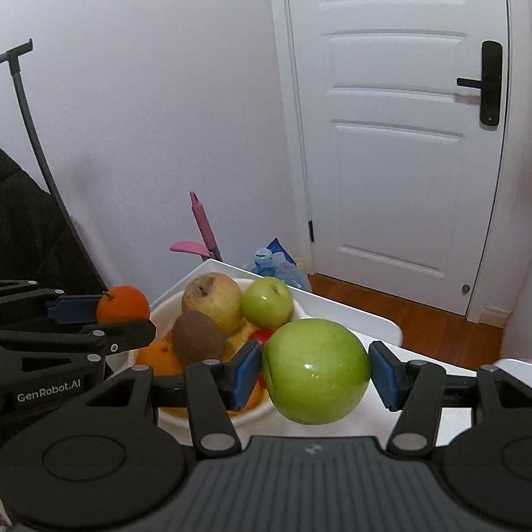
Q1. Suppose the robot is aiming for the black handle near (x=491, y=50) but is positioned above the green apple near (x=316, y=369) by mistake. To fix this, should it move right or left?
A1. Right.

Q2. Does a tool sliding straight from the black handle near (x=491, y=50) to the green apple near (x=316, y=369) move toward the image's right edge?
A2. No.

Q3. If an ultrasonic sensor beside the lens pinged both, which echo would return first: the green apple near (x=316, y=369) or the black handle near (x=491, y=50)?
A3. The green apple.

